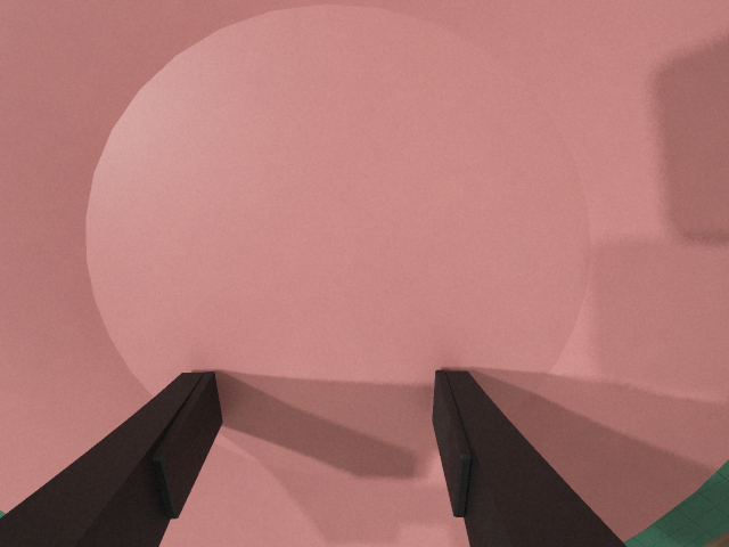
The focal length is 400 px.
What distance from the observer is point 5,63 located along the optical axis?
0.068 meters

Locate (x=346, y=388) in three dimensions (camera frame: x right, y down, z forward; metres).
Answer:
(-0.005, 0.029, 0.102)

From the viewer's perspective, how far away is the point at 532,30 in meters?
0.070

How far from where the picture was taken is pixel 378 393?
103 millimetres

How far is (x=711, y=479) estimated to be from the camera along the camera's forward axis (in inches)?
4.75

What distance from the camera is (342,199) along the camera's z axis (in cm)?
8.4

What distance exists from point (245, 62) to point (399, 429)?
9.3 centimetres

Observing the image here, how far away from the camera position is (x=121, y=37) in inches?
2.76

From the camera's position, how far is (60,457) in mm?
98

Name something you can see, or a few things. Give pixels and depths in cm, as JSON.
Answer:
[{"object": "plate", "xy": [367, 247], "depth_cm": 8.8}]

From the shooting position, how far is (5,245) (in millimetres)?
81

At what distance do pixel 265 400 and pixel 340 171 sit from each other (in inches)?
2.41

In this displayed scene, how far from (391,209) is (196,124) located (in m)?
0.042

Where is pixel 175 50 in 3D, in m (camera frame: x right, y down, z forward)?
(-0.035, -0.041, 0.073)

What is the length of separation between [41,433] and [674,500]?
0.156 metres
